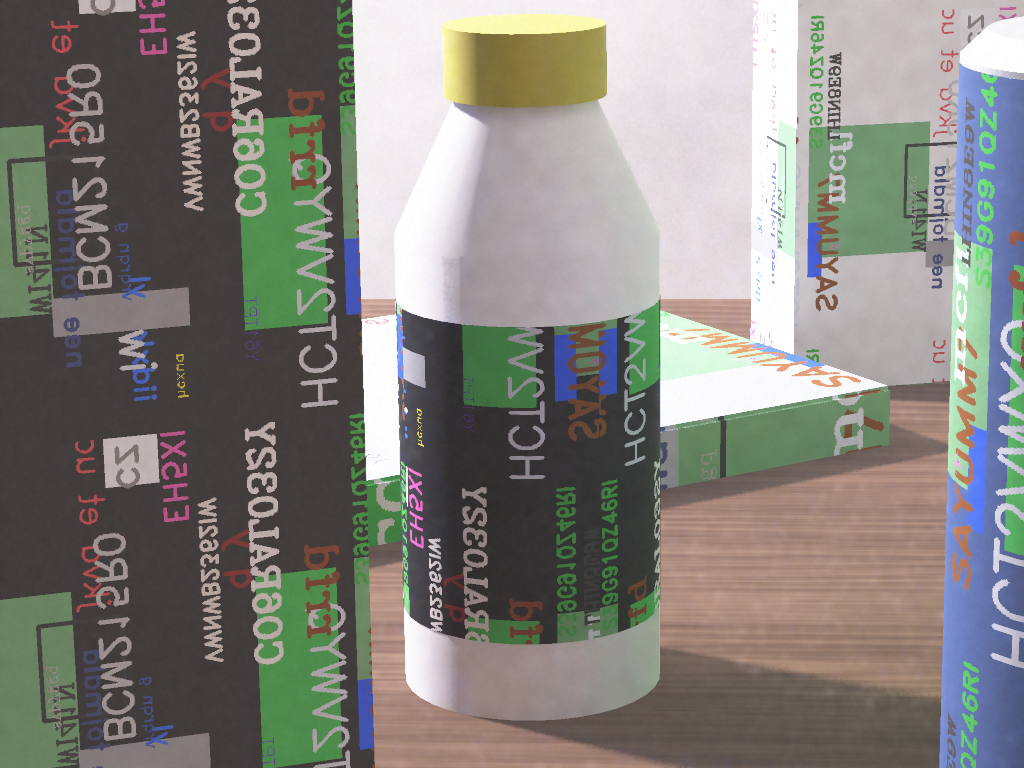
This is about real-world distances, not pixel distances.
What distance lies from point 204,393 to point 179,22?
47 mm

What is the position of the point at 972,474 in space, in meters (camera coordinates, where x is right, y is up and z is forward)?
(0.071, -0.014, 0.410)

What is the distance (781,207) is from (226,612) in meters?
0.390

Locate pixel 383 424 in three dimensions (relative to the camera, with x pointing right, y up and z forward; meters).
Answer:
(-0.031, -0.010, 0.637)

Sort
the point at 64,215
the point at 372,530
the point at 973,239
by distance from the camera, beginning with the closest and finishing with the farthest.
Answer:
the point at 64,215, the point at 973,239, the point at 372,530

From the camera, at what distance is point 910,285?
2.349ft

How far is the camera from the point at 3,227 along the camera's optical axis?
12.88 inches

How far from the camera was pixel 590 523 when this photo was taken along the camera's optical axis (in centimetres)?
48.7

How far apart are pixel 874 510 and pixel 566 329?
0.163 metres

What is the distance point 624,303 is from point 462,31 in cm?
5.7

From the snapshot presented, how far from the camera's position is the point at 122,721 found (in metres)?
0.348

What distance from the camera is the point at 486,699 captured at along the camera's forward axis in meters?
0.494

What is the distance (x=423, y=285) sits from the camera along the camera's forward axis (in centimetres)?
48.2

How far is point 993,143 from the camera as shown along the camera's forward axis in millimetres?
394

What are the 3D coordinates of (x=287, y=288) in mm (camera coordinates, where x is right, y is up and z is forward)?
(-29, 12, 341)

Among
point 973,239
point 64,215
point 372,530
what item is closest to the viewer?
point 64,215

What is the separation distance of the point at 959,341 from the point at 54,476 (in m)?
0.148

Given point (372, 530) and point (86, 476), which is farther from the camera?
point (372, 530)

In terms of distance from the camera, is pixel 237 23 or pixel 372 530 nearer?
pixel 237 23

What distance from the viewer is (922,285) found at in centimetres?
71.7

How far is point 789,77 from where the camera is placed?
70.0 cm

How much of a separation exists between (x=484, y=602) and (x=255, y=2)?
0.601 feet

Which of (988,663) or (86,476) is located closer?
(86,476)
